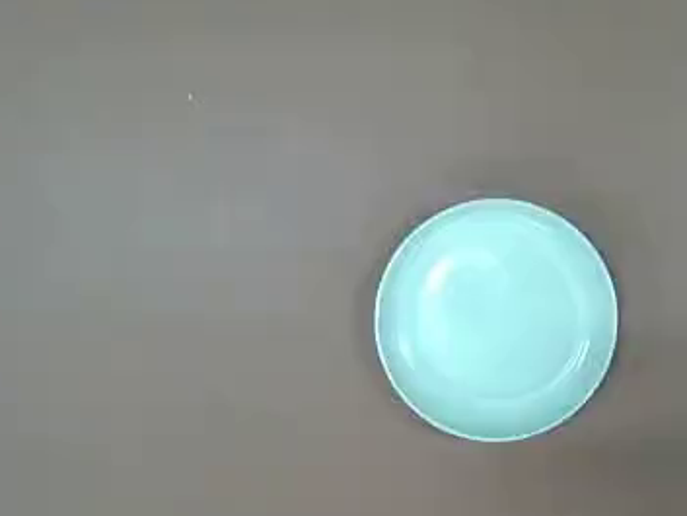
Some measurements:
The point at <434, 104> appears at a camera distance of 64.1 centimeters.
From the lens, the point at <213, 435> is about 66.1 centimeters away.
The point at <542, 263> lies at roughly 61.4 centimeters from the camera.
In this image, the depth of the point at <63, 402> is roughly 68.1 centimeters.
The depth at the point at <479, 446> is 62.6 centimeters.
As the crow flies, the point at <213, 435> to the point at <542, 263> is 31.7 centimeters.
The camera sees the point at <357, 94> at a depth of 65.0 centimeters.
